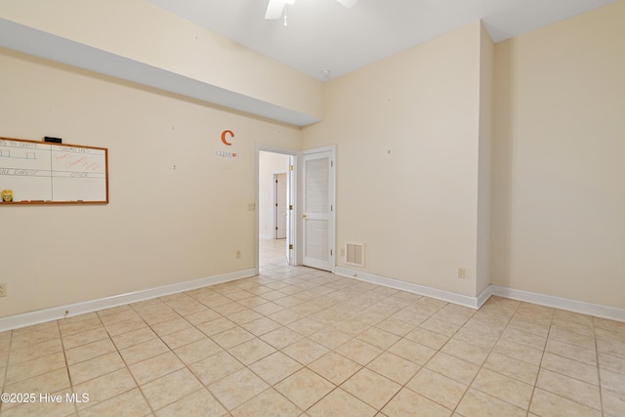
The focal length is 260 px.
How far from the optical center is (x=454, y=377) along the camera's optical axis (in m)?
1.95

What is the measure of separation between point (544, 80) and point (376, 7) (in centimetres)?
223

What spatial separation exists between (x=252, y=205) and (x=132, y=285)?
2.00 m

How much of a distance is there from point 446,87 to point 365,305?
9.67ft

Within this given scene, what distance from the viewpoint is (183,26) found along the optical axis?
10.1 ft

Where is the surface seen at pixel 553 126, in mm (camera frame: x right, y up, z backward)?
(2881, 982, -3168)

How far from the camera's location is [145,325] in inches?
107

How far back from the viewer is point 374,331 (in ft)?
8.67

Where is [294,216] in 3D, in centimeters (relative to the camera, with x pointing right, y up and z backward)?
(-37, -16, -535)

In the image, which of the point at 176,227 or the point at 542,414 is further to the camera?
the point at 176,227

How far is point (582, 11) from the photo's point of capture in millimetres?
2930

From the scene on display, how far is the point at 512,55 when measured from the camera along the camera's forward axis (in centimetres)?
342

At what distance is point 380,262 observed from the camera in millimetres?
4105

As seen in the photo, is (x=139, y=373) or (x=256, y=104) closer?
(x=139, y=373)

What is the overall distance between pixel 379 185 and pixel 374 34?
2011 mm

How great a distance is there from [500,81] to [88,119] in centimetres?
512

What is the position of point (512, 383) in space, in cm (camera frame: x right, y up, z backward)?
(142, -125, -189)

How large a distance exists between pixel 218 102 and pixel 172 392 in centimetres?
359

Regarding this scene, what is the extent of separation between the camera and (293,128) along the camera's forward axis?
515 cm

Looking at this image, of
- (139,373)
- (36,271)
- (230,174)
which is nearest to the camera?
(139,373)

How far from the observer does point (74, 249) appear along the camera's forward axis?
9.69 feet

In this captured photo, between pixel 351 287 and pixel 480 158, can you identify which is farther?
pixel 351 287

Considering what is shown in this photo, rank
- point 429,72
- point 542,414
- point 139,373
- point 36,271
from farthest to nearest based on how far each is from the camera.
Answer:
point 429,72
point 36,271
point 139,373
point 542,414
